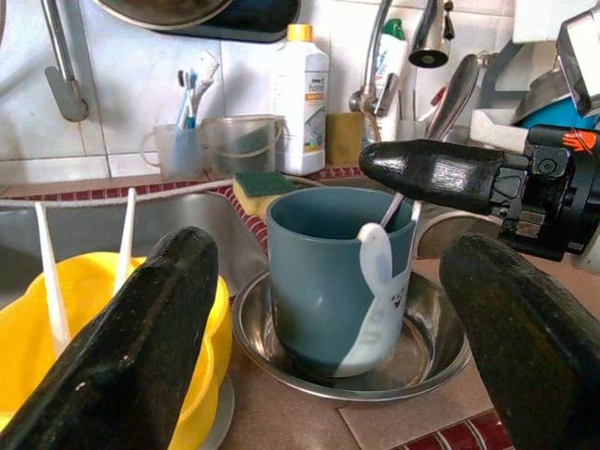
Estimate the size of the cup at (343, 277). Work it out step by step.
True size ≈ 12.0 cm
Edges: (343, 187), (343, 376)
Size in the image = 376 − 187 = 189 px
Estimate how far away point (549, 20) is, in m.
0.596
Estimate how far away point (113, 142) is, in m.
0.587
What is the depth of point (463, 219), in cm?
63.7
